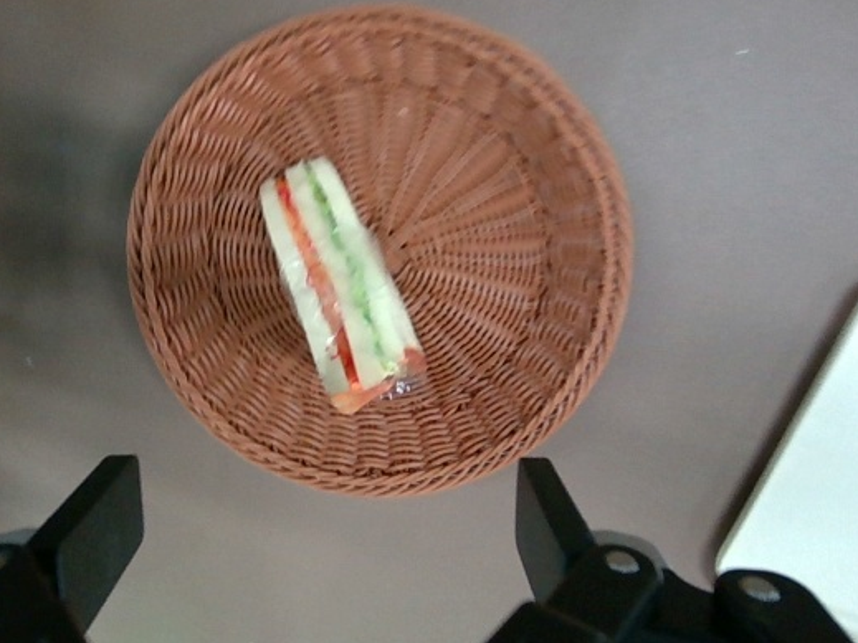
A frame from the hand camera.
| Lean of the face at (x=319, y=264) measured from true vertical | 46 deg |
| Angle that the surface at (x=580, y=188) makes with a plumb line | 28 deg |
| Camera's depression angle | 72 deg |
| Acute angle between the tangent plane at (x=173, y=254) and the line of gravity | 28 deg |
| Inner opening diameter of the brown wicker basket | 27 centimetres |
